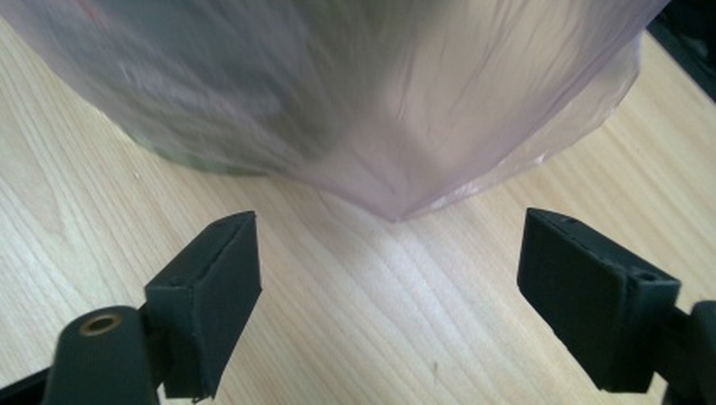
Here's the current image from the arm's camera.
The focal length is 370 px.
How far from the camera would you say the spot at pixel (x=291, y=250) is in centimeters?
18.3
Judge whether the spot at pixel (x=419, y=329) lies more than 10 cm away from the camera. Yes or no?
yes
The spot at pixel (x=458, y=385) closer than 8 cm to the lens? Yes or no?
no
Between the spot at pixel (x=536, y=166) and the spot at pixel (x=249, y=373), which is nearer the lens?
spot at pixel (x=249, y=373)
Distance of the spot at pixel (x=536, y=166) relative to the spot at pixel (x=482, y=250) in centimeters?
8.1
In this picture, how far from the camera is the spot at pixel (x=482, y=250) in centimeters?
21.6
